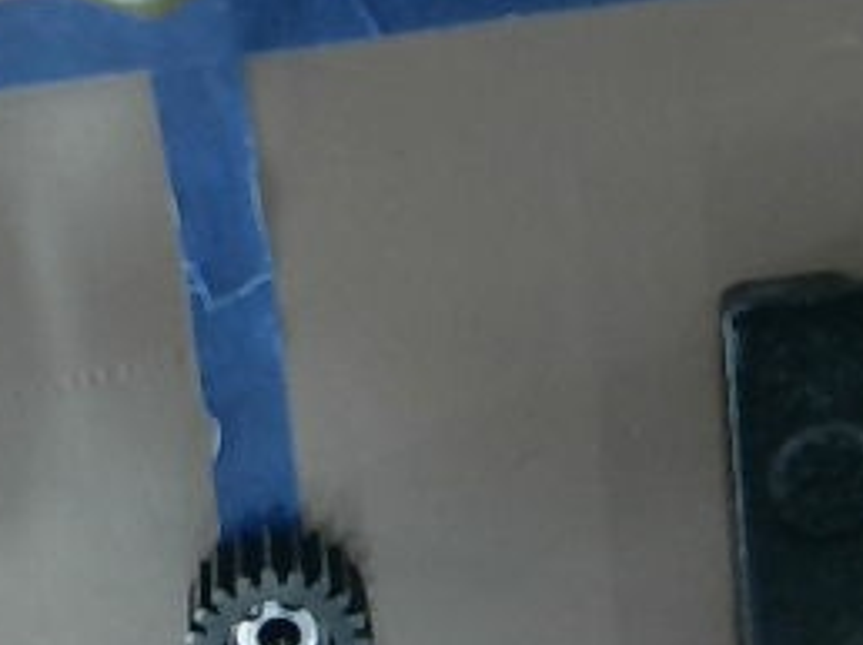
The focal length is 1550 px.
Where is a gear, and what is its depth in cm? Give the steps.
Pixel: (279, 626)
Opposite edges: (188, 628), (369, 628)
Size in the image = 369 - 188 = 181 px
Actual size ~ 2.1 cm
Distance from the camera = focal length * actual size / size in the image = 1550 * 2.1 / 181 = 18.0 cm
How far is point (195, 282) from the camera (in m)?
0.178
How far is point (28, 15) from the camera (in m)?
0.170
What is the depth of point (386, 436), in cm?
18.3
